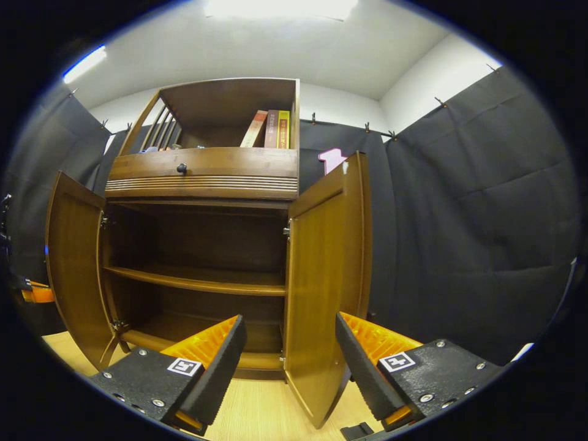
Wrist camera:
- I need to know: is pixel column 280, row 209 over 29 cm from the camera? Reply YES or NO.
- YES
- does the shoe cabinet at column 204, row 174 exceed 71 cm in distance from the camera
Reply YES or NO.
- NO
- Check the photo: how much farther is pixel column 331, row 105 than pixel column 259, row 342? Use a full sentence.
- From the camera, pixel column 331, row 105 is more distant than pixel column 259, row 342 by 110.3 cm.
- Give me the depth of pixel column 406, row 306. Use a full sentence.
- Pixel column 406, row 306 appears at a camera distance of 70.7 cm.
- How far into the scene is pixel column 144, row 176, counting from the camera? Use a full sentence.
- Pixel column 144, row 176 lies at roughly 38.9 cm from the camera.
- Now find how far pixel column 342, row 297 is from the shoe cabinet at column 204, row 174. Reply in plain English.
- Straight-line distance, the shoe cabinet at column 204, row 174 to pixel column 342, row 297: 40.6 cm.
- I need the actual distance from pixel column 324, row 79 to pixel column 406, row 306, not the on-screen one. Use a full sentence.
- The actual distance between pixel column 324, row 79 and pixel column 406, row 306 is close to 239.4 cm.
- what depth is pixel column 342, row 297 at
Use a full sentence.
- The camera sees pixel column 342, row 297 at a depth of 16.7 cm.
